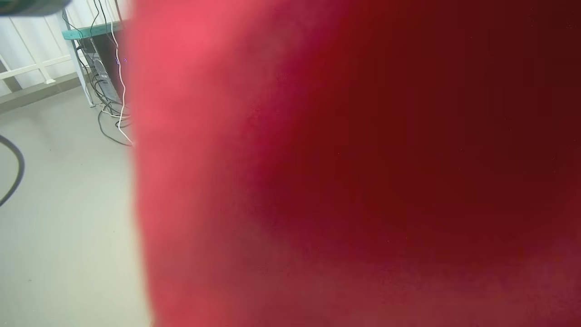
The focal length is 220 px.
Looking at this photo, is the surface at (94, 67) or the surface at (112, 145) farther from where the picture was taken? Tell me briefly.
The surface at (94, 67).
Can you tell me which is farther away, the surface at (125, 304) or the surface at (57, 169)? Tell me briefly.
The surface at (57, 169) is deeper.
Could you tell me how far apart the surface at (86, 260) and the surface at (112, 145) really are? Tell me briefly.
Roughly 70.9 centimeters.
the depth at the surface at (86, 260)? Tell me briefly.
It's roughly 65.3 centimeters from the lens.
Given 400 centimeters, is the surface at (95, 100) nearer the camera than that?
yes
Quick one: depth of the surface at (58, 293)? Tell me briefly.
The surface at (58, 293) sits about 57.5 centimeters away.
What's the as-the-crow-flies distance from the surface at (125, 304) to the surface at (57, 169)? Tell me briefly.
They're about 85.8 centimeters apart.
